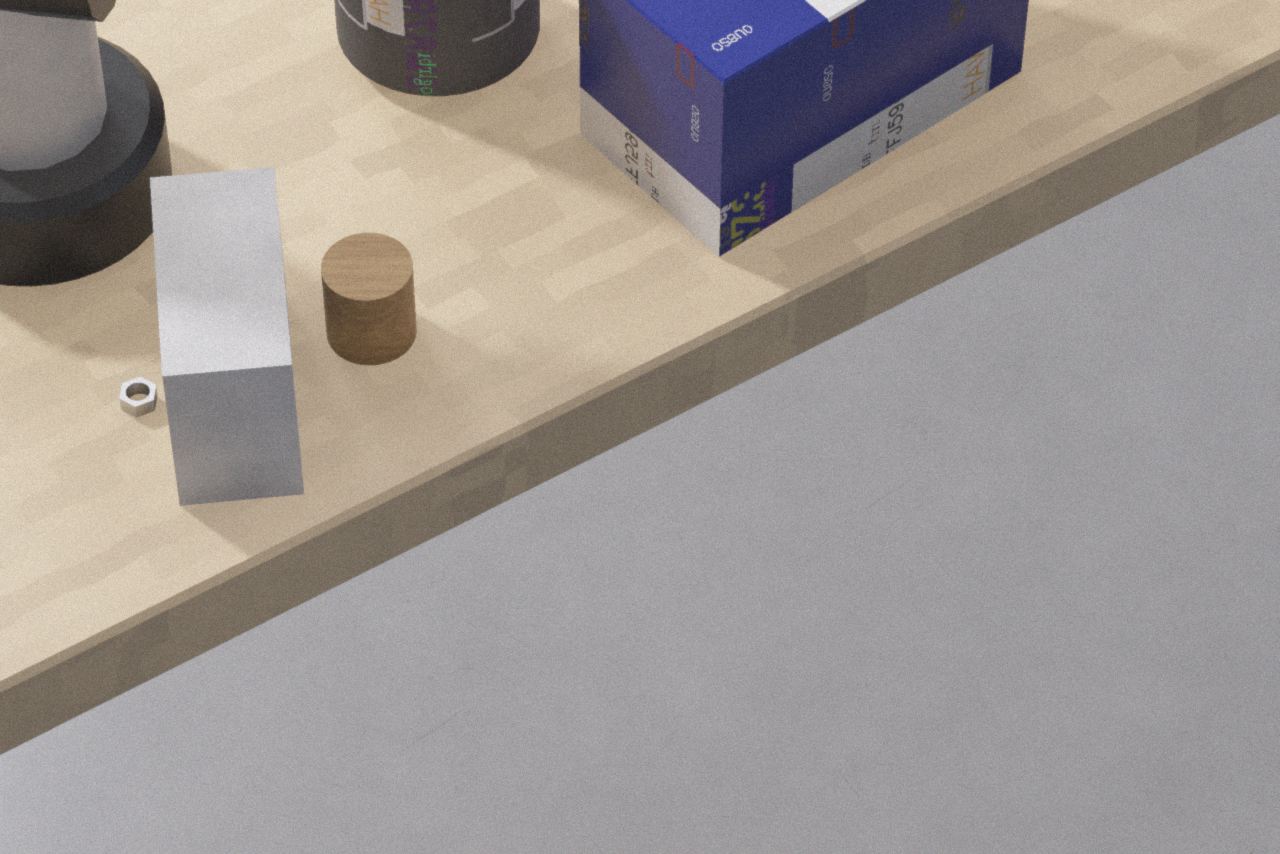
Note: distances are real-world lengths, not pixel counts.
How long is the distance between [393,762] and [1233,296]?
0.55 m

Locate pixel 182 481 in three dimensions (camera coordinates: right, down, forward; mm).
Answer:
(-126, 15, 1102)

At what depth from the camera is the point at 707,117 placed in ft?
3.72

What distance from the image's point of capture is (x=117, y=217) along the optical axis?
45.32 inches

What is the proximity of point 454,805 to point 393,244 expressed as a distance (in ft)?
2.95

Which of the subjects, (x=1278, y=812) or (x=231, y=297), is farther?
(x=1278, y=812)

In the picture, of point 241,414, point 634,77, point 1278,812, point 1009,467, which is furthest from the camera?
point 1009,467

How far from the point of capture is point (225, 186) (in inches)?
43.82

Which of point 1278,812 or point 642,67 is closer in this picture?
point 642,67

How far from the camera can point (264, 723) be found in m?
2.03

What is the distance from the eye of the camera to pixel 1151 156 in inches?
48.12

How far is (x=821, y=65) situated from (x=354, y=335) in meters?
0.15

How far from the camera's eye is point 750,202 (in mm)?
1163

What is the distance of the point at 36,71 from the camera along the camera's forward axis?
1.12m

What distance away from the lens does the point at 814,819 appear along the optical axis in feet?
6.55

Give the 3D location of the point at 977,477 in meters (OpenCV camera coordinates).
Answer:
(0.180, 0.027, 2.138)

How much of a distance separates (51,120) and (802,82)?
213 mm
